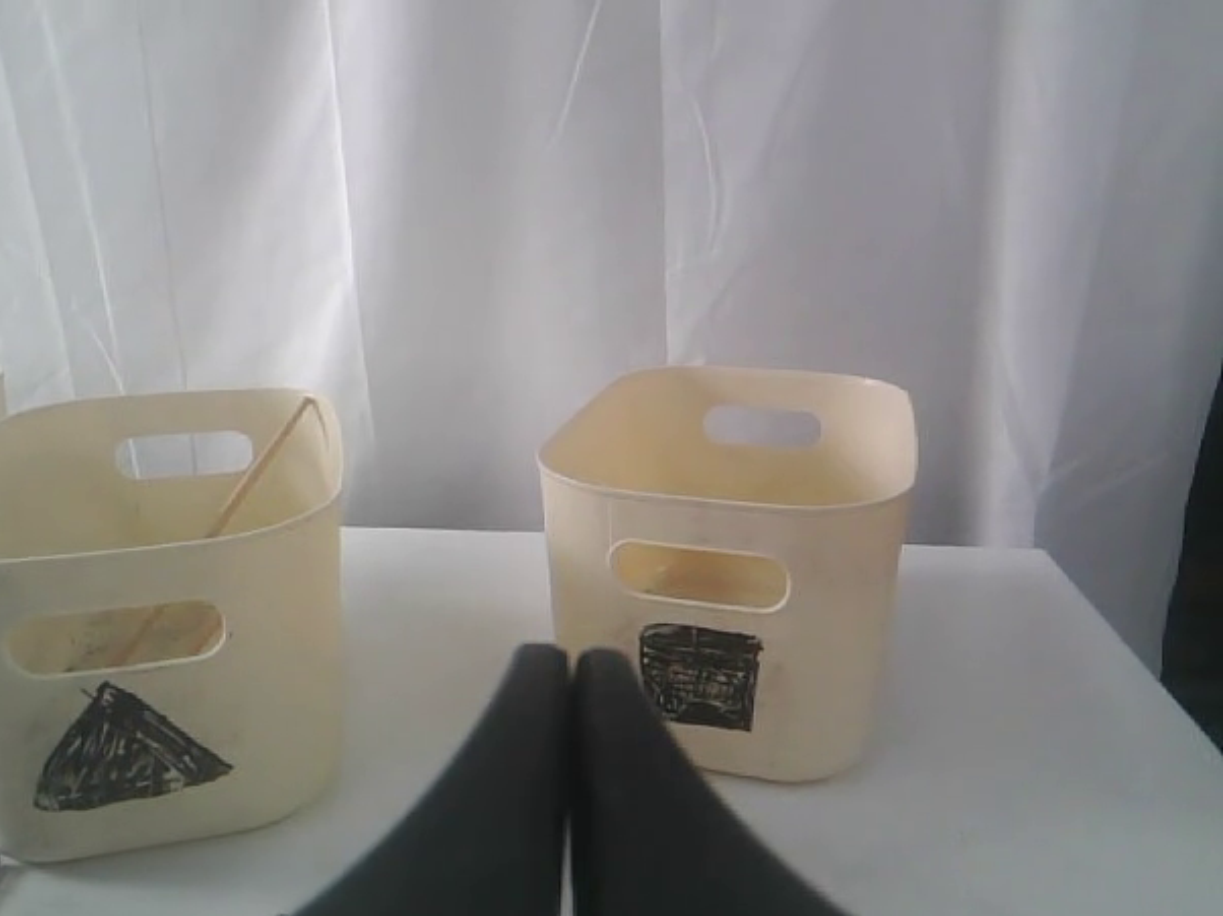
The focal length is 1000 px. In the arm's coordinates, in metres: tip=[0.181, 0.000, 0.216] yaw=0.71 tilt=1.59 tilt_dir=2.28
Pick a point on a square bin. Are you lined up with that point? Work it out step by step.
Square bin: pixel (736, 551)
Spot straight below the gripper: below the picture
Offset right in the picture ≈ 0.069 m
Offset up in the picture ≈ 0.290 m
Picture right, in the arm's axes = (cos(yaw), sin(yaw)) = (cos(0.71), sin(0.71)) = (0.758, 0.652)
Picture up, in the arm's axes = (-sin(yaw), cos(yaw)) = (-0.652, 0.758)
Move = offset right · picture right + offset up · picture up = 0.069 · (0.758, 0.652) + 0.290 · (-0.652, 0.758) = (-0.137, 0.265) m
New position = tip + move = (0.181, 0.000) + (-0.137, 0.265) = (0.044, 0.265) m
Distance to move = √((-0.137)² + 0.265²) = 0.298 m
Lined up (within 0.02 m)? 0.298 ≥ 0.02, so no
